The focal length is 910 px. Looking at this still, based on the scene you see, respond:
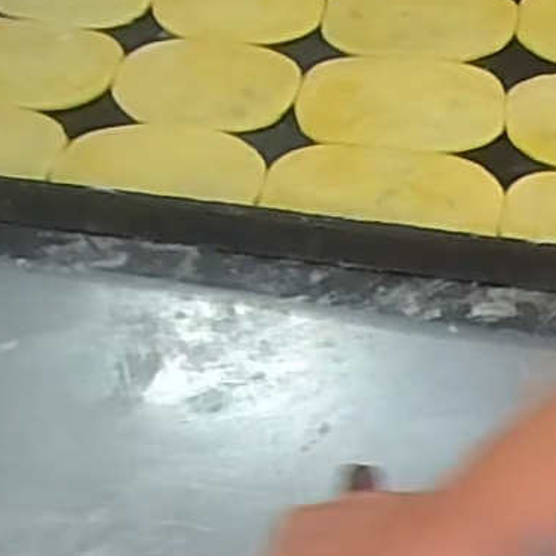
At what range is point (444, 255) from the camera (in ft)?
1.652

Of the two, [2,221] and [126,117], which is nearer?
[2,221]

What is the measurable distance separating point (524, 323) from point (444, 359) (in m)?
0.050

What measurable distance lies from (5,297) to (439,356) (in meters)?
0.247

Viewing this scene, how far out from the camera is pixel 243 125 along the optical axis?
608mm

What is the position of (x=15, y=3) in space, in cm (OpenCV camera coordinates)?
(-20.0, -20.9, 69.0)

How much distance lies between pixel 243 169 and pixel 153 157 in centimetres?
6.1

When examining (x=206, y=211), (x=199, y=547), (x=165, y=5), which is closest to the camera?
(x=199, y=547)

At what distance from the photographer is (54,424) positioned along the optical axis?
0.480 m

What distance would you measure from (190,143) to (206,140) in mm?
11

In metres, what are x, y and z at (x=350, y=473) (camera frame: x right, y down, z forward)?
(0.032, 0.085, 0.404)

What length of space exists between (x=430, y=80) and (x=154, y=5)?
0.221 meters

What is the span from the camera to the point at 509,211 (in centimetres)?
55.1

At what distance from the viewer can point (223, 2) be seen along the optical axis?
689mm

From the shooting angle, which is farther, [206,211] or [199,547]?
[206,211]

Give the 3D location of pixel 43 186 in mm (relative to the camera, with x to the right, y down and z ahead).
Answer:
(-135, -53, 529)

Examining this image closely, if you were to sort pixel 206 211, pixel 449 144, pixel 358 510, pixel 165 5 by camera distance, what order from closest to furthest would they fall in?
pixel 358 510 < pixel 206 211 < pixel 449 144 < pixel 165 5

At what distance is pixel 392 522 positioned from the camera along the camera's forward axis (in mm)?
351

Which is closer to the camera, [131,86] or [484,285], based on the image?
[484,285]

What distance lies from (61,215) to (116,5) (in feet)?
0.719

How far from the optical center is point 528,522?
12.98 inches

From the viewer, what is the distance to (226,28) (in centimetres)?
67.2

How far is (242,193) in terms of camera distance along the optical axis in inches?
21.96
